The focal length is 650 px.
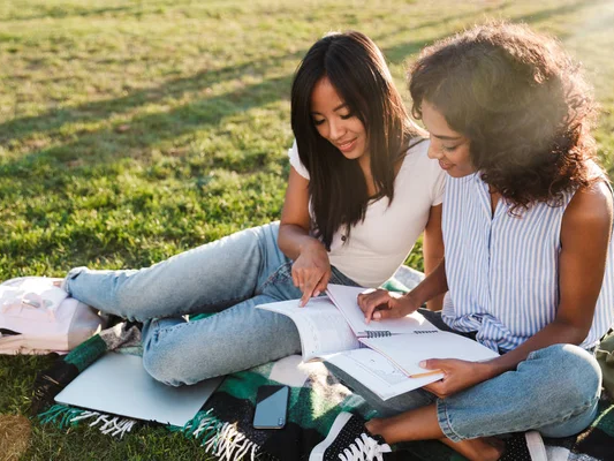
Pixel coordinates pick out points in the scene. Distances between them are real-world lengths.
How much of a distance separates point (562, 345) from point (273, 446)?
114 cm

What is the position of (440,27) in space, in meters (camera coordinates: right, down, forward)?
(2.24, -3.41, 10.87)

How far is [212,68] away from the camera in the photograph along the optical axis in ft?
28.1

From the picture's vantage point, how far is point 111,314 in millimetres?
3356

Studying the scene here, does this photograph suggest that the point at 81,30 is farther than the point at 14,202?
Yes

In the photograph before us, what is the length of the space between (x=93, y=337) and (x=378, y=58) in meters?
1.87

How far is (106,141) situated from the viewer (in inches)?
241

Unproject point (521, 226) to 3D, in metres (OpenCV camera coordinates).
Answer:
(0.79, -0.01, 2.41)

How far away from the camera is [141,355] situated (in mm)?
3167

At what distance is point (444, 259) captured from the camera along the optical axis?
294cm

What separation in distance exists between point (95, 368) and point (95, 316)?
34cm

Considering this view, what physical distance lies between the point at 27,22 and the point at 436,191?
9.83 meters

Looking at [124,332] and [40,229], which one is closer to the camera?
[124,332]

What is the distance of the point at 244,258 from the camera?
3.18 meters

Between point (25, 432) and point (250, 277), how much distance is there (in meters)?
1.21

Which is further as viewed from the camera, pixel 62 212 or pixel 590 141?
pixel 62 212

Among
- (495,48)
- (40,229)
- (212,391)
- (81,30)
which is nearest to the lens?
(495,48)

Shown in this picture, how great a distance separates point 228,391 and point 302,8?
34.6 feet

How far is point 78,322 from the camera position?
318 centimetres

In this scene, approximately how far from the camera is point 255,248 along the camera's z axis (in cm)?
320

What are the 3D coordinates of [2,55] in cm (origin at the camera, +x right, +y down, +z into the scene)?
(-417, -239, 878)

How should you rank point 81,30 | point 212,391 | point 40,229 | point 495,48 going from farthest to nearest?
1. point 81,30
2. point 40,229
3. point 212,391
4. point 495,48

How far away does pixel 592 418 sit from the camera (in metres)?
2.53
